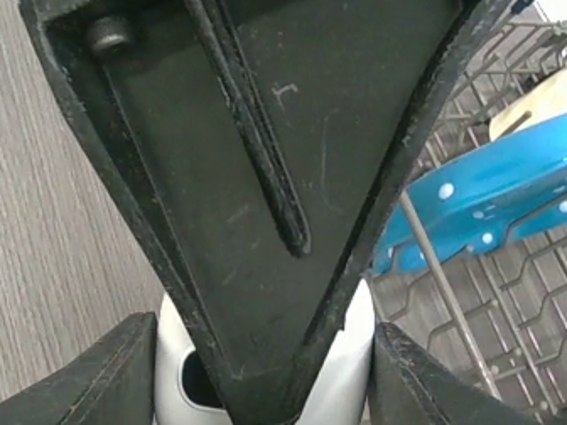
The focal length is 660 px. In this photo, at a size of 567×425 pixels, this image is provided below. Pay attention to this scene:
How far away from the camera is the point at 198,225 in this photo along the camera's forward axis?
110 mm

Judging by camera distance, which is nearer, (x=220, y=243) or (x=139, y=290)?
(x=220, y=243)

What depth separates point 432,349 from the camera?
449 millimetres

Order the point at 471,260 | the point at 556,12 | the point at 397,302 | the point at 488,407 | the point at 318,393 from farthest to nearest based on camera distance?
the point at 556,12
the point at 471,260
the point at 397,302
the point at 318,393
the point at 488,407

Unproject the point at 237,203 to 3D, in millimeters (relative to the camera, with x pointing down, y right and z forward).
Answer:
(-1, -8, 108)

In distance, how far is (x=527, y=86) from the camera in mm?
639

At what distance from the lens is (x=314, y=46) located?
0.10 metres

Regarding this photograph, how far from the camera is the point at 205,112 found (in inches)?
4.11

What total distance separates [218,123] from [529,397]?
0.42 meters

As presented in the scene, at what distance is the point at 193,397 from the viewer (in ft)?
0.41

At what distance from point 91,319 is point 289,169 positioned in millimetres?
287

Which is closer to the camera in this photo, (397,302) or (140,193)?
(140,193)

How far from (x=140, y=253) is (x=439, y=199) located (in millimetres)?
187

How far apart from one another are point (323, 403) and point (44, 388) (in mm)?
54

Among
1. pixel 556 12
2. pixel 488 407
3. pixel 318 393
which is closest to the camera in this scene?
pixel 488 407

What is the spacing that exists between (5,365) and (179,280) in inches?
10.47

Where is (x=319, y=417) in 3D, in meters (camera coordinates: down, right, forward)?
(0.040, 0.007, 0.127)

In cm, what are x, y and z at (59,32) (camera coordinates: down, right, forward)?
(-2.6, -3.2, 9.6)

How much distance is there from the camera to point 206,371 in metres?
0.12

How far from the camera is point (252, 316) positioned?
11.3 centimetres

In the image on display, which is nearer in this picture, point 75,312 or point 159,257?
point 159,257

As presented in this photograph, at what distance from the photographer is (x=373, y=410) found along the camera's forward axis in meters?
0.13

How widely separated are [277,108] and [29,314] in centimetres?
29.1
